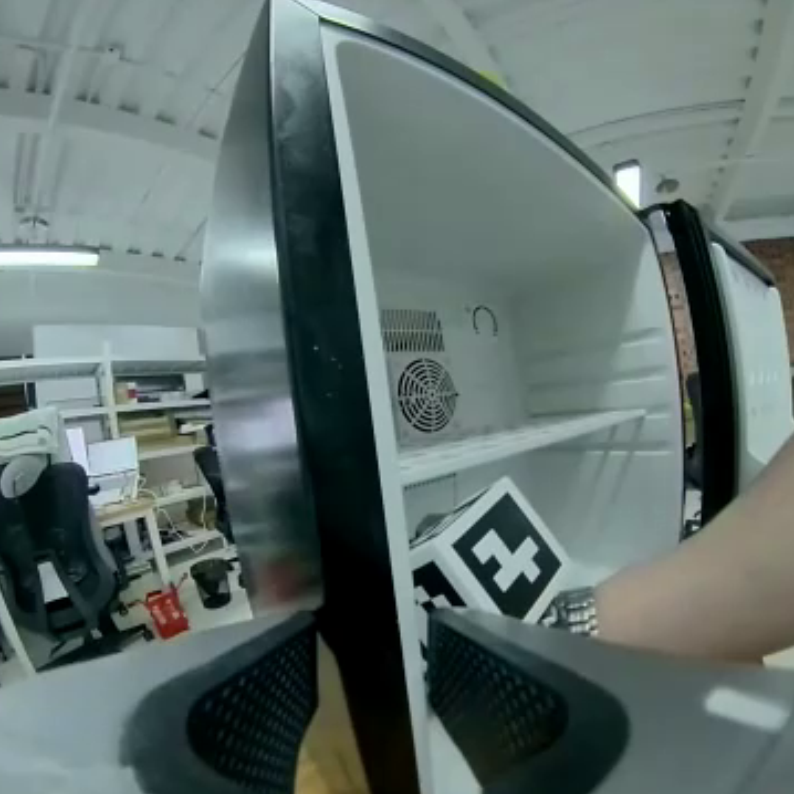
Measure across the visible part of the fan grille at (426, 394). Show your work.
Physical span ≈ 8.0 cm
Opposite edges: (426, 359), (426, 432)
Span in the image = 432 - 359 = 73 px
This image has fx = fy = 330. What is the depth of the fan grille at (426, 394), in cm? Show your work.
Distance from the camera = focal length × physical span / span in the image = 330 × 8.0 / 73 = 36.2 cm
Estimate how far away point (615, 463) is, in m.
0.34
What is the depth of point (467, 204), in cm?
22.2
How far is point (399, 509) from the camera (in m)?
0.11
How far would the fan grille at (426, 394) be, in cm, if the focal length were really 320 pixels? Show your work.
Distance from the camera = focal length × physical span / span in the image = 320 × 8.0 / 73 = 35.1 cm
